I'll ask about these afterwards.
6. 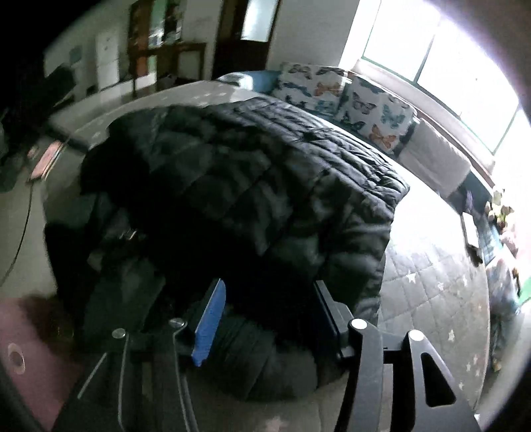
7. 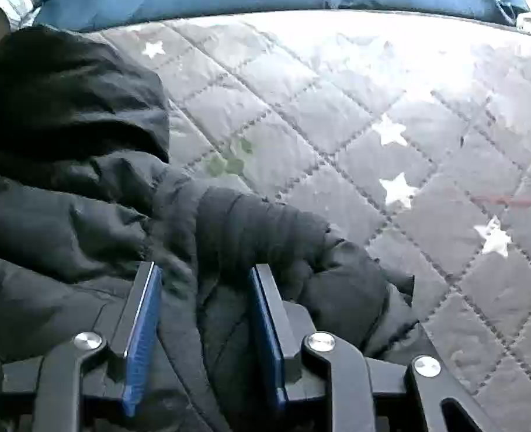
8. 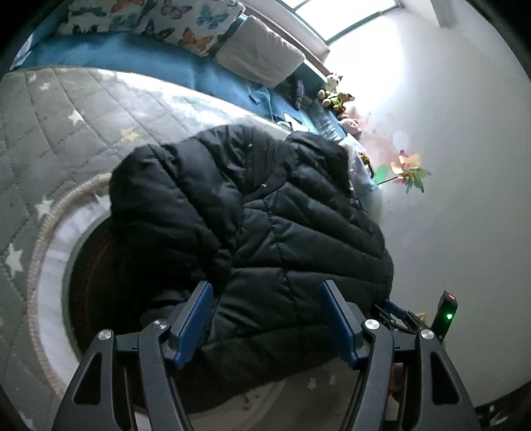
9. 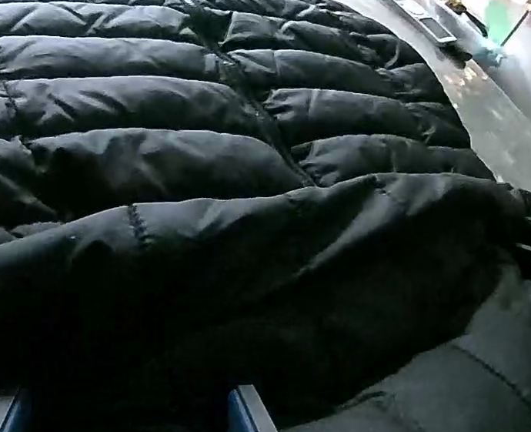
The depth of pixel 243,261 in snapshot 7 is 12.0 centimetres.
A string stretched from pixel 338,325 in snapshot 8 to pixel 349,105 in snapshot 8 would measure 271.2 centimetres.
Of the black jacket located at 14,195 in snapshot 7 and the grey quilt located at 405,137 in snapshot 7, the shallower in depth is the black jacket.
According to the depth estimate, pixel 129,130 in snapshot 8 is 21.0 centimetres from the camera.
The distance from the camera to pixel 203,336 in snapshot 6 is 7.2 centimetres.
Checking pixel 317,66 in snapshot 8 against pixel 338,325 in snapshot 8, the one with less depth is pixel 338,325 in snapshot 8.
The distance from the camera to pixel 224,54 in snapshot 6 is 159.6 centimetres.
